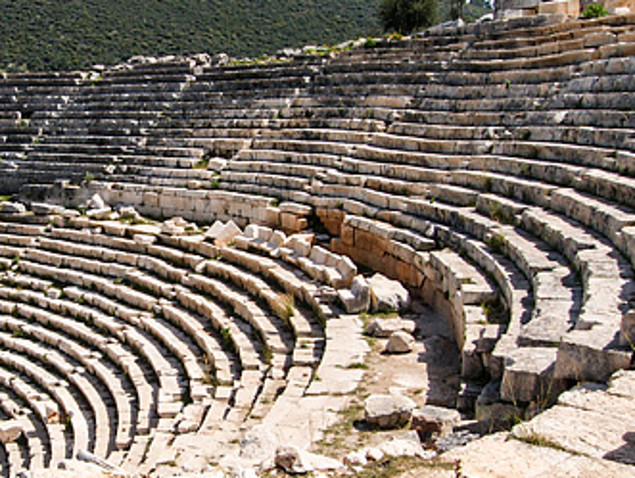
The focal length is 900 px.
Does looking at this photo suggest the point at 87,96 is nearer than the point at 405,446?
No

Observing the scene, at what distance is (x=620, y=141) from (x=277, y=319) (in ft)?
16.0

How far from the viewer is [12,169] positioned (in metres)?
18.0

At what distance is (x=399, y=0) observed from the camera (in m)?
29.1

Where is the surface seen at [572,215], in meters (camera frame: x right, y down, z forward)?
(2.74, -0.23, 10.65)

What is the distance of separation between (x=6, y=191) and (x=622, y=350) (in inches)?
564

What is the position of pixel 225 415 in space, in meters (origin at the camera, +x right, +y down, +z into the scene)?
(-0.83, 1.59, 8.06)

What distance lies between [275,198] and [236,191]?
116 cm

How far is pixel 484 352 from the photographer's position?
778 cm

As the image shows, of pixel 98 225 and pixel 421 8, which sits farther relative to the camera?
pixel 421 8

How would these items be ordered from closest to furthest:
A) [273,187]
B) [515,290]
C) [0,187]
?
1. [515,290]
2. [273,187]
3. [0,187]

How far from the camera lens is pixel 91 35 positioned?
46.5 meters

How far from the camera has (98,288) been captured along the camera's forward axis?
1293 centimetres

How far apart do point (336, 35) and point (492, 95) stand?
34.4 m

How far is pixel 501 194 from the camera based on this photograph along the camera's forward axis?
12.0m

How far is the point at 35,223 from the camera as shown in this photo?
52.0 ft

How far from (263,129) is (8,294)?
20.3ft

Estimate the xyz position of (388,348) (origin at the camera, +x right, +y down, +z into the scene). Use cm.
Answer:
(68, 109, 918)

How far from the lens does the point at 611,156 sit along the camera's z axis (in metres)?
11.6

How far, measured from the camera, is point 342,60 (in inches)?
721

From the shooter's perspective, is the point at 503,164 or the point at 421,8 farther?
the point at 421,8

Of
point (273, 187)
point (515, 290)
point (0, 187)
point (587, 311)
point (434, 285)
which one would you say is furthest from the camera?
point (0, 187)

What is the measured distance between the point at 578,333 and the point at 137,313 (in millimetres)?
6550
